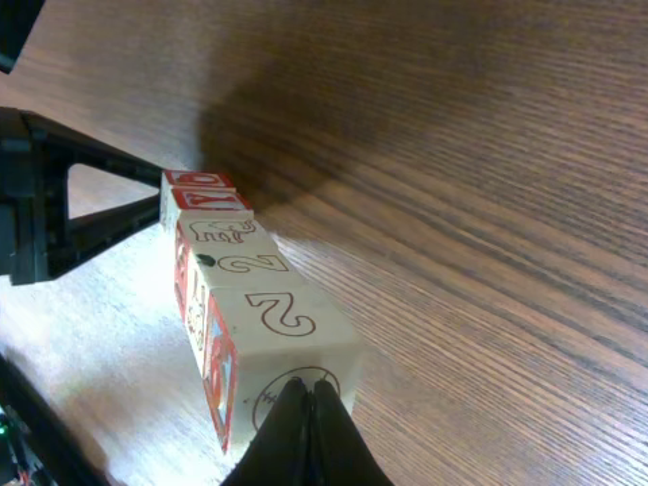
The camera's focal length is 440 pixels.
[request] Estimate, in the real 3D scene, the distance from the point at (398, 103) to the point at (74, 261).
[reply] about 15.3 cm
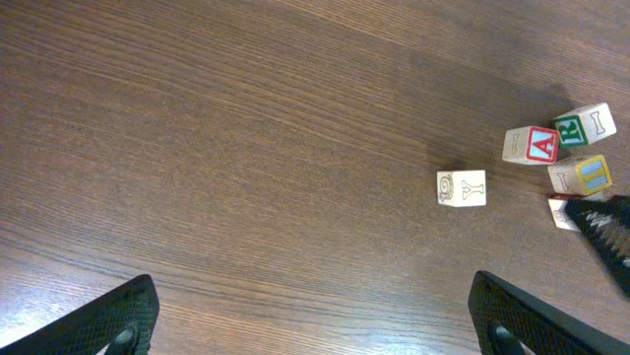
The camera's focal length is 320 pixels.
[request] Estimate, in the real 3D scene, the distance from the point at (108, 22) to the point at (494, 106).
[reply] about 35.6 cm
